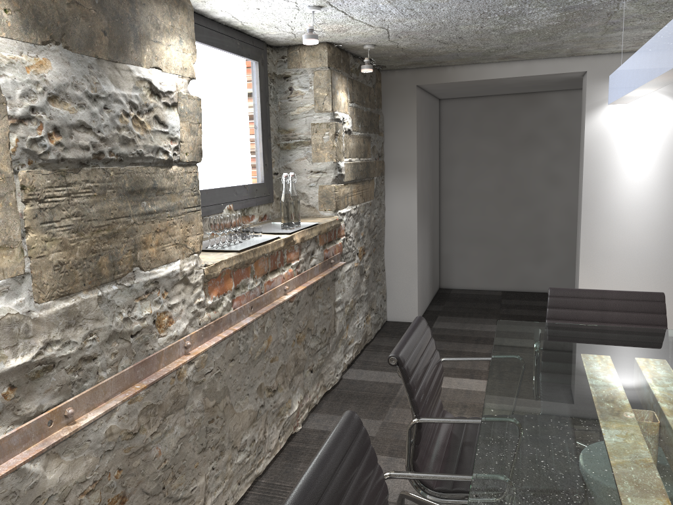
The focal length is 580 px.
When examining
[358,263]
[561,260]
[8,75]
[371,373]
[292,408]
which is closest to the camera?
[8,75]

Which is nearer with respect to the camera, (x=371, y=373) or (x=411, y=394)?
(x=411, y=394)

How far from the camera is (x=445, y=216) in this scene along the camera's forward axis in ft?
20.5

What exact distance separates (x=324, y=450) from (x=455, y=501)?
0.75 metres

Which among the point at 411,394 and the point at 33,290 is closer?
the point at 33,290

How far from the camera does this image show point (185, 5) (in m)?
2.04

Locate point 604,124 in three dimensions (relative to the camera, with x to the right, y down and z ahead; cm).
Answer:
(202, -97, 441)

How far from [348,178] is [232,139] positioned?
0.97 m

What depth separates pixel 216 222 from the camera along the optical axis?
2.47 m

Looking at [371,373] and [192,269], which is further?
[371,373]

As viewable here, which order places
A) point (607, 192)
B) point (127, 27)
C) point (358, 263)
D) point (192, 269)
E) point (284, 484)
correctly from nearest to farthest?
point (127, 27) < point (192, 269) < point (284, 484) < point (358, 263) < point (607, 192)

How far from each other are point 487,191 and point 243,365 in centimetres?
422

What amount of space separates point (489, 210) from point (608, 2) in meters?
3.36

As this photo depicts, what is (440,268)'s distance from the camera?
20.8 ft

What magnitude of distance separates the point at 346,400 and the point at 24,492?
228 centimetres

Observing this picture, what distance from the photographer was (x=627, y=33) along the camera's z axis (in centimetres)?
358

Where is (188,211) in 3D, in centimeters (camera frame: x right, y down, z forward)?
(-53, -15, 208)

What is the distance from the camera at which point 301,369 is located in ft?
10.5

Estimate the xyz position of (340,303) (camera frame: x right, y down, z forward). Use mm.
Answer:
(24, 332, 3794)

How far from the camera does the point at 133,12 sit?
5.81ft

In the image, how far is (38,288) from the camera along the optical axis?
4.74 feet

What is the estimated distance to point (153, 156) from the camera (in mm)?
1864

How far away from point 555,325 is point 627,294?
352mm
